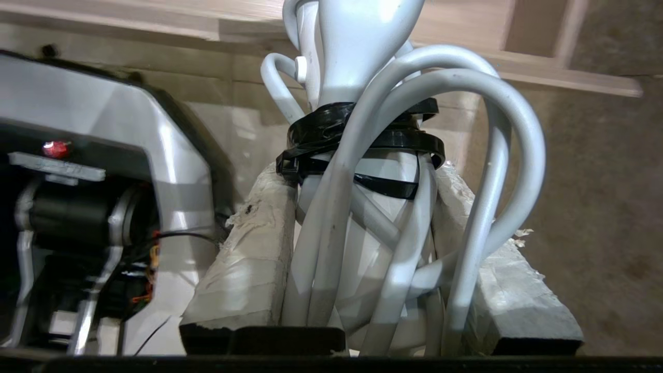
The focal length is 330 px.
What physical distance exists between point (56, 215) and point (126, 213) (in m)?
0.113

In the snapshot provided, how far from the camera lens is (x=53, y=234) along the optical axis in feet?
1.938

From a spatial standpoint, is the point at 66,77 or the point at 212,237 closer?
the point at 66,77

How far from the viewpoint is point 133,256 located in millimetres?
641

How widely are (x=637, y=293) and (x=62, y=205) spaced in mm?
863

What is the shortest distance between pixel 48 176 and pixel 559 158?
0.822 metres

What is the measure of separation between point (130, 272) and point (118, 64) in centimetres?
42.4

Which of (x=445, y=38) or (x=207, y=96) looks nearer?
(x=445, y=38)

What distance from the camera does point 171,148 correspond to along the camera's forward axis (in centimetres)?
52.5

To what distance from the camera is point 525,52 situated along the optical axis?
45.8cm

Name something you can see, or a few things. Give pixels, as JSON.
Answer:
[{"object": "pale cord", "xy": [530, 144]}]

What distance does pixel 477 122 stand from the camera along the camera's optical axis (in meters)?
0.790

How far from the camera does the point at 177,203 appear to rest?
55.9cm

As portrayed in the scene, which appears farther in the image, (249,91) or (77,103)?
(249,91)

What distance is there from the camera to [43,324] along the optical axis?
0.668 m

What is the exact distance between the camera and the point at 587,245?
480mm

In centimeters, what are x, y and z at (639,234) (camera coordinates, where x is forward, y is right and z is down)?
(41.1, 37.7, 5.7)

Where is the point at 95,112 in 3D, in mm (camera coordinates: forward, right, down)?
(483, -347, -110)
